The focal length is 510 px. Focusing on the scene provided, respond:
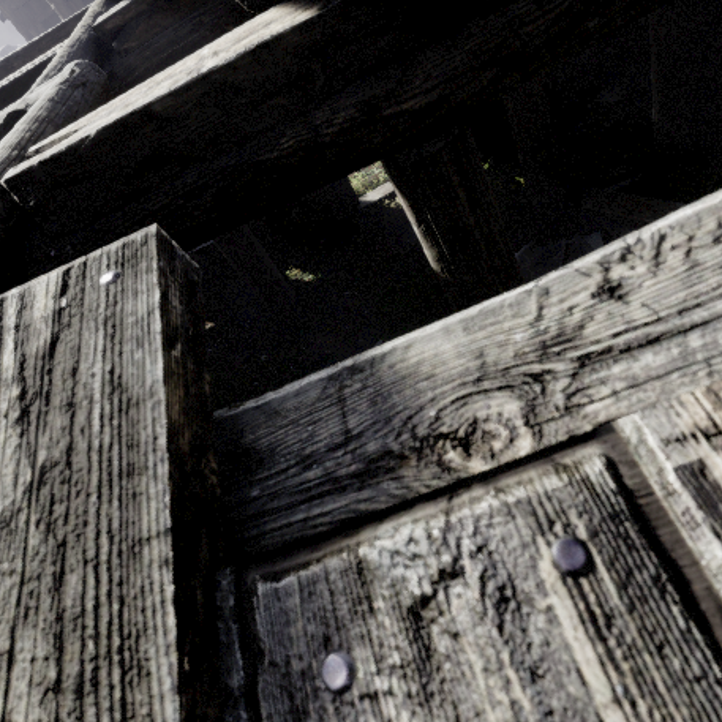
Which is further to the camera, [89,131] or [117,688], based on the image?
[89,131]

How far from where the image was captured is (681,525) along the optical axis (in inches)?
21.4

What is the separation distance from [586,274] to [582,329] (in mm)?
104

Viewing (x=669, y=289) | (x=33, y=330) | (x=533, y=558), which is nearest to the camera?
(x=533, y=558)

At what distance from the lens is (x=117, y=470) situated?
679 millimetres

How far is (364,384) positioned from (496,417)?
0.23 meters

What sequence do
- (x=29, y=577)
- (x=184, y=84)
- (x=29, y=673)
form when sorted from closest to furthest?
(x=29, y=673) → (x=29, y=577) → (x=184, y=84)

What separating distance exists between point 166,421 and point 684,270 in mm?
752

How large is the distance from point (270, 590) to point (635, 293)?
2.10 feet

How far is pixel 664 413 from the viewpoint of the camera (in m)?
0.59

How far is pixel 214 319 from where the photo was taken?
1058cm

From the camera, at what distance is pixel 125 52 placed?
17.7 ft

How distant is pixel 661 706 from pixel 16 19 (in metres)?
23.7

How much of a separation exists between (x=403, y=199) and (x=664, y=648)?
2.86 metres

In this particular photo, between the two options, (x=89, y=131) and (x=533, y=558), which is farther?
(x=89, y=131)

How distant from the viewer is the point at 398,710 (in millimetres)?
564

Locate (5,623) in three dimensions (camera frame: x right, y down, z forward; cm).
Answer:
(-45, 33, 65)

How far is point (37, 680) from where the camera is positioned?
61 cm

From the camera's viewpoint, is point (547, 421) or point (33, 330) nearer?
point (547, 421)

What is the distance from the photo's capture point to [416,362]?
84cm

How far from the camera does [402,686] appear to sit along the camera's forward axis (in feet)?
1.87

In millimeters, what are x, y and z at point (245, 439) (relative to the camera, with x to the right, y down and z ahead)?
(-203, 132, 889)

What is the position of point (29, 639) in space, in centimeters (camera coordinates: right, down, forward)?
(-41, 34, 64)
